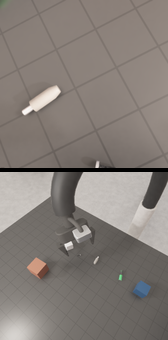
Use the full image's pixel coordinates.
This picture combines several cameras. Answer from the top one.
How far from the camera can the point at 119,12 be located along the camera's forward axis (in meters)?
0.20

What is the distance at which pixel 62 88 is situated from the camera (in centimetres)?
19.0

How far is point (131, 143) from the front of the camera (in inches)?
6.94

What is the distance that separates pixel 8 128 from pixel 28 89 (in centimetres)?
4.0

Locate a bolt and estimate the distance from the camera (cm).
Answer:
(101, 166), 17.2 cm

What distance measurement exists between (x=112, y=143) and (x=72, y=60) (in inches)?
3.27

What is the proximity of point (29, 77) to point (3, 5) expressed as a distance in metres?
0.08

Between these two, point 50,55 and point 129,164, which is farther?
point 50,55

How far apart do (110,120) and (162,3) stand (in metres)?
0.12

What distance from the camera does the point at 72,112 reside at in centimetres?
18.6

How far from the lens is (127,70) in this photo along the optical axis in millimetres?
186

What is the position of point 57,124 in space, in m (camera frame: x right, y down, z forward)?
(-0.024, 0.036, 0.186)

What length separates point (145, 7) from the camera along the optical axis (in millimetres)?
193

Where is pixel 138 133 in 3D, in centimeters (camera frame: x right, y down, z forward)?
(4.7, 4.3, 17.7)

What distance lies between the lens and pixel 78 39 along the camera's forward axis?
19.6cm

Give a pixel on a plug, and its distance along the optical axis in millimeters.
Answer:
(42, 99), 179 millimeters

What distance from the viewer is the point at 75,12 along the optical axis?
200mm
